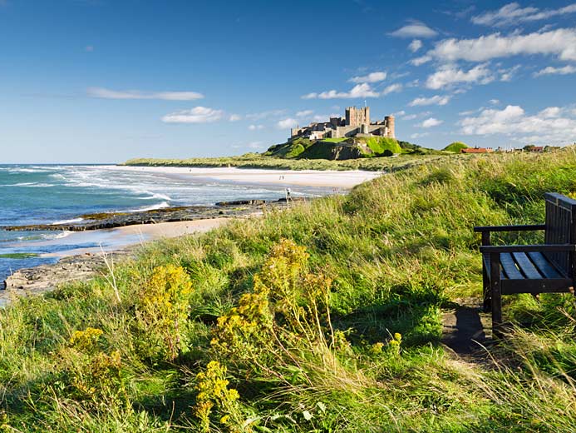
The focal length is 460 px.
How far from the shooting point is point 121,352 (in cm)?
429

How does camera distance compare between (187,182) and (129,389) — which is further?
(187,182)

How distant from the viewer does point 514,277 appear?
402 centimetres

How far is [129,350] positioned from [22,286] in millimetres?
7508

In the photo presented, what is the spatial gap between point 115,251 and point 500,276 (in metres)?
12.2

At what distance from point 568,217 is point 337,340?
226 cm

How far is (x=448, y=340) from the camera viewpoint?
13.9 feet

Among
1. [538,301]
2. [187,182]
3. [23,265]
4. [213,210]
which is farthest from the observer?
[187,182]

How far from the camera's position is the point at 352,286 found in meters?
5.57

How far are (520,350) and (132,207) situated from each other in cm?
2822

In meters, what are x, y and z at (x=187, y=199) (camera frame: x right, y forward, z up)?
(-7.52, 33.93, 1.27)

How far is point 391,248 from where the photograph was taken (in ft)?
22.2

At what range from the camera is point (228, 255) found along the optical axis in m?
8.02

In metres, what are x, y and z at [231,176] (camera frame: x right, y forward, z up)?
(-7.72, 62.06, 5.38)

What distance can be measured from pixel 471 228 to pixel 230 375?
516 cm

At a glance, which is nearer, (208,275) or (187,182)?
(208,275)

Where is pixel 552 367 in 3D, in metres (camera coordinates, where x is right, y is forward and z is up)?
(1.91, 3.34, -1.09)

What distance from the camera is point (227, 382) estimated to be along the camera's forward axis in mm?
2966

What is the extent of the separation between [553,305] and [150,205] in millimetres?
28403

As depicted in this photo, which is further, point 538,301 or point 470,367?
point 538,301

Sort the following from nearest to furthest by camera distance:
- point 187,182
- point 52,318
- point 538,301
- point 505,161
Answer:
point 538,301, point 52,318, point 505,161, point 187,182

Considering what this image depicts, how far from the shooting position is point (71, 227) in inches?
825

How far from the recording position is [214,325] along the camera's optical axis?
498 centimetres
